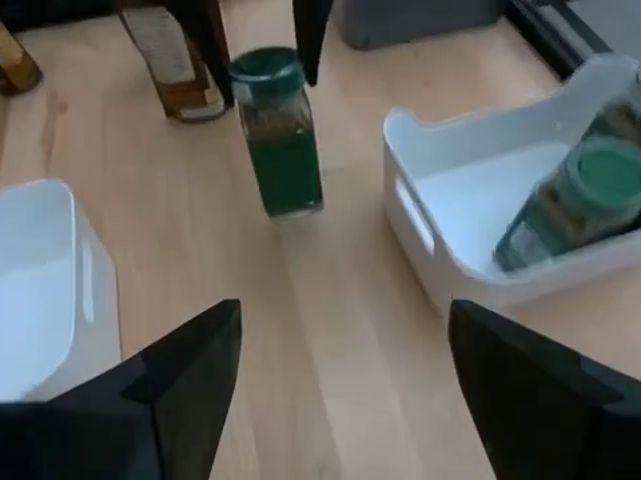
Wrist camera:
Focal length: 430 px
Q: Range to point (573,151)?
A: 236 mm
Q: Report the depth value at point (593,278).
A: 309 mm
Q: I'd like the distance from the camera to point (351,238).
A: 340 mm
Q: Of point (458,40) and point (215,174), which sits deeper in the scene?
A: point (458,40)
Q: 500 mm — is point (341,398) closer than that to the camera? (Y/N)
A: Y
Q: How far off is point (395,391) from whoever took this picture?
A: 278 mm
